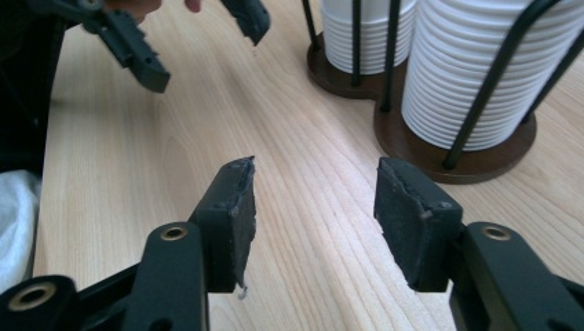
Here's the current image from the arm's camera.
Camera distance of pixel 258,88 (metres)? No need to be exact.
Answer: Around 0.29 metres
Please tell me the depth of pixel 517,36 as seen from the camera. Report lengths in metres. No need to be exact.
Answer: Around 0.11 metres
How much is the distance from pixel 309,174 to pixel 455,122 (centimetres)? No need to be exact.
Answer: Around 10 centimetres
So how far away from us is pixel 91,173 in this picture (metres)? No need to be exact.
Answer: Around 0.27 metres
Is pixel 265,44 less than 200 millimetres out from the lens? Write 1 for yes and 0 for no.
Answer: 0
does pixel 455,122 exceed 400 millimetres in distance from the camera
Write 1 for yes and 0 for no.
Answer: 0
